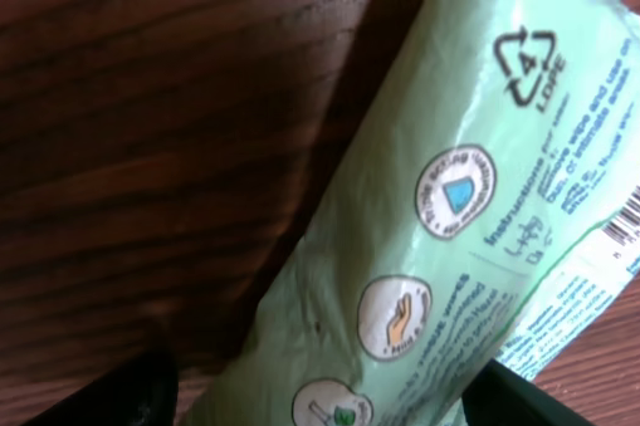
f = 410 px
Is the teal packet seen at column 528, row 163 leftward or rightward of the gripper? -> right
Does the robot need to move its hand up or down, as its camera sees things, to point at the teal packet seen at column 528, row 163? -> up
